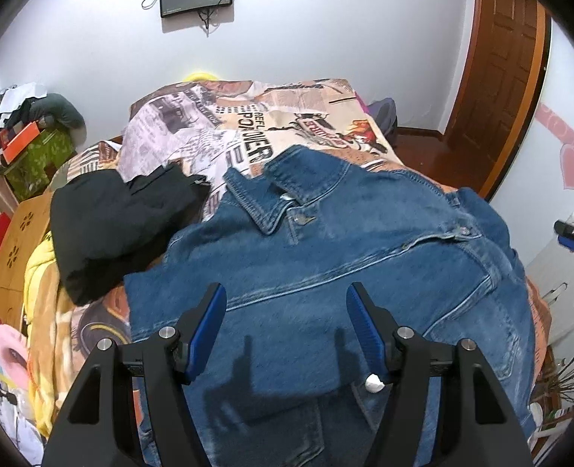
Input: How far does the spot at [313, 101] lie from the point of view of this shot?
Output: 24.7in.
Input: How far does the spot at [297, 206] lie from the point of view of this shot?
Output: 11.6in.
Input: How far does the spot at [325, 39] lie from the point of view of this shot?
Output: 41.0in.
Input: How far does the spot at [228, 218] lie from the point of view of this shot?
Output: 10.7in.
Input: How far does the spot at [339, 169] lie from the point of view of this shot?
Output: 11.8in.
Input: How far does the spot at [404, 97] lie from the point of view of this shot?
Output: 57.2in.
